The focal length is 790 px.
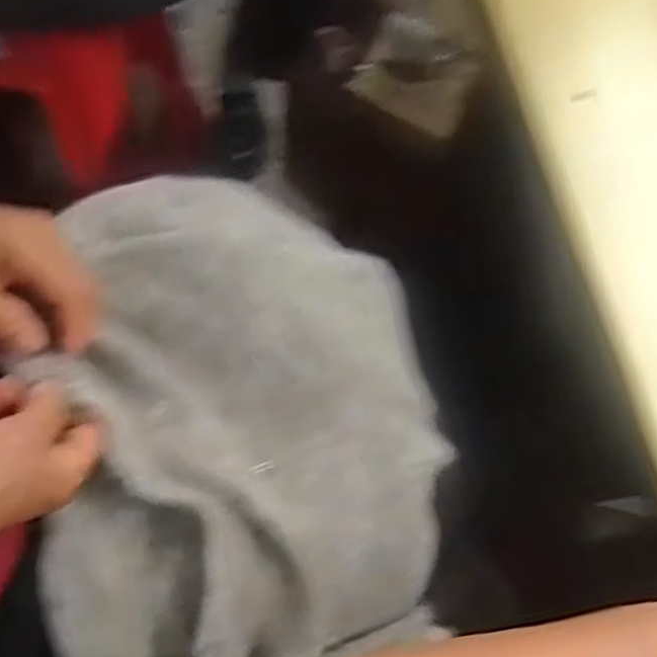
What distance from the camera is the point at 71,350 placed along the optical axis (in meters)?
0.455

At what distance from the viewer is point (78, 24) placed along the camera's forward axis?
89.9 cm

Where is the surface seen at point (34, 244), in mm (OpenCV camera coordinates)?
(-166, -48, 439)

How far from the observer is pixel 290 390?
0.504m

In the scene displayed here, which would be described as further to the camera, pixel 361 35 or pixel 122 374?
pixel 361 35

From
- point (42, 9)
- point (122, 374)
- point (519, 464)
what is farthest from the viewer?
point (519, 464)

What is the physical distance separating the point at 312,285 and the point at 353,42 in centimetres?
78.4

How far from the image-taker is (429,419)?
572 mm

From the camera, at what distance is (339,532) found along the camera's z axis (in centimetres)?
49.9

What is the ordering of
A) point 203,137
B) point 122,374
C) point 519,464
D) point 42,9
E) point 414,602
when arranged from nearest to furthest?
point 122,374 → point 414,602 → point 42,9 → point 519,464 → point 203,137

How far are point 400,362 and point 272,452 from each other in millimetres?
126

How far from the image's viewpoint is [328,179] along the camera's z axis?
116.0 cm

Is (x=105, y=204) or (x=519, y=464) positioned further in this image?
(x=519, y=464)

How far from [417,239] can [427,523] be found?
58.3cm

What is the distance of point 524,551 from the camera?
1018mm

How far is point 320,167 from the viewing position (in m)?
1.172

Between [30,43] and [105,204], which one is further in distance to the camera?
[30,43]

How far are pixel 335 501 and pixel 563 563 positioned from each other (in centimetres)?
57.0

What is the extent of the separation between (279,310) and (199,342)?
55 millimetres

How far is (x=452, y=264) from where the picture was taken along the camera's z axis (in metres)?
1.039

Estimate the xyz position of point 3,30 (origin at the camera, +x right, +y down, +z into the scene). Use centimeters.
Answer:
(-35.7, -32.3, 87.7)

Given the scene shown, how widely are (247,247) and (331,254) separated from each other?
6.4 cm

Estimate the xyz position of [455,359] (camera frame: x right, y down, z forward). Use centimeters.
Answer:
(16.2, 4.6, 107.0)
